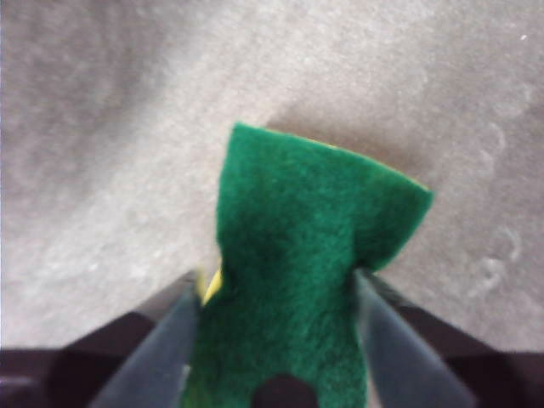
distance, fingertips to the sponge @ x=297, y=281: 15 mm
